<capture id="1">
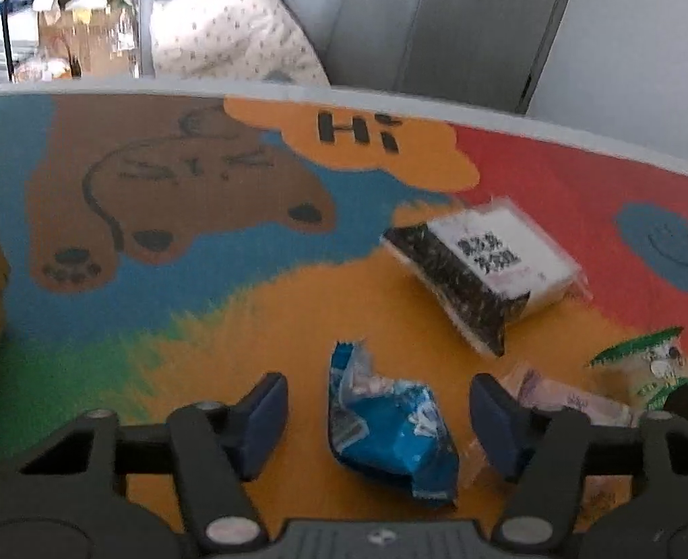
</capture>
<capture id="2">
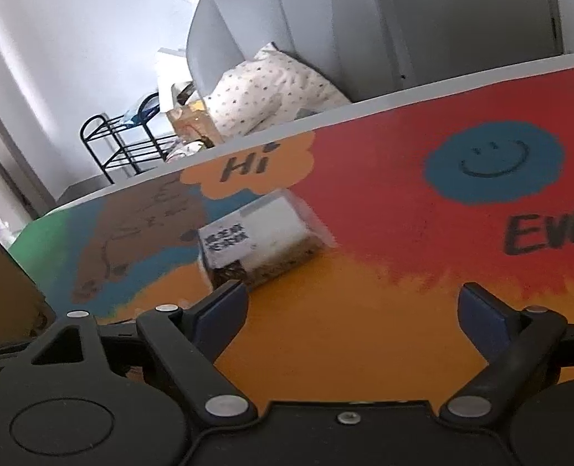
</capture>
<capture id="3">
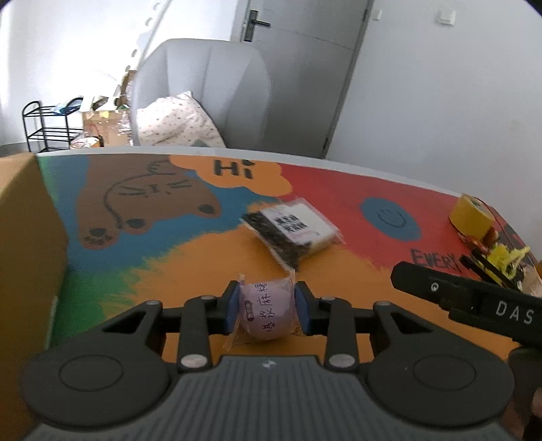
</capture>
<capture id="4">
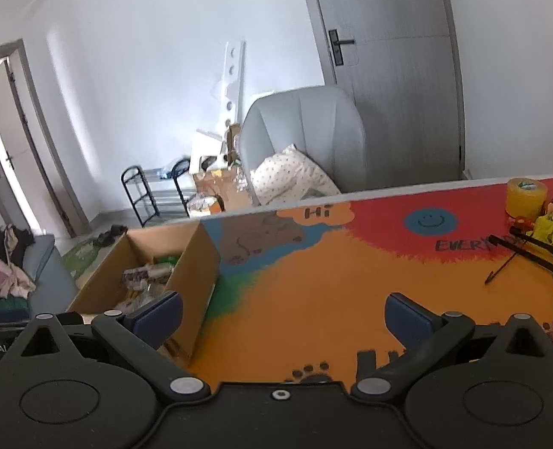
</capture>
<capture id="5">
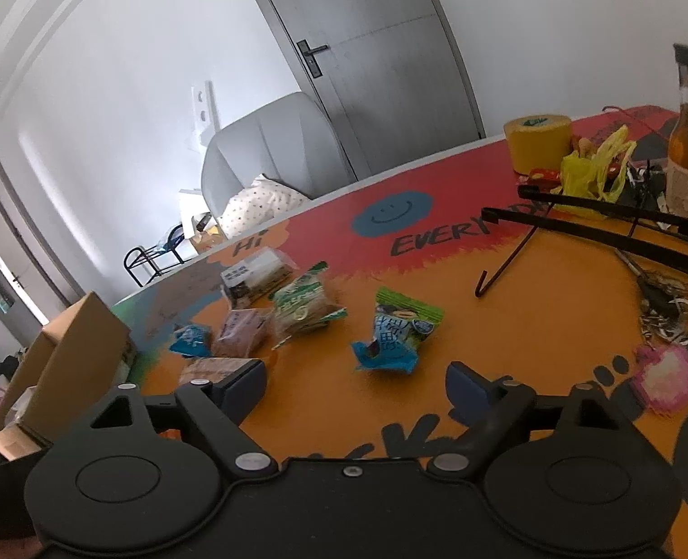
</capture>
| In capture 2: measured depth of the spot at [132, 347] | 9 centimetres |
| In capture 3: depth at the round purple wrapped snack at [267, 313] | 14 centimetres |
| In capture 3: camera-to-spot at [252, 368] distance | 6 centimetres |
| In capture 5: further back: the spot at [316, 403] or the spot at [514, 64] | The spot at [514, 64] |
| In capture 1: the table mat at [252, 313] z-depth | 20 centimetres |
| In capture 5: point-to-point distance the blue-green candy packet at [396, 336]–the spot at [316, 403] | 7 centimetres |
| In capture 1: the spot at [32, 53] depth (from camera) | 143 centimetres |
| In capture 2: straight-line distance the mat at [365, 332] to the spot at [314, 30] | 83 centimetres |
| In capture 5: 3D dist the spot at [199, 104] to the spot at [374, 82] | 102 centimetres |
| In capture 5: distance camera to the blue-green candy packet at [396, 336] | 20 centimetres |
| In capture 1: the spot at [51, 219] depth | 22 centimetres |
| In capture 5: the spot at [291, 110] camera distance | 95 centimetres |
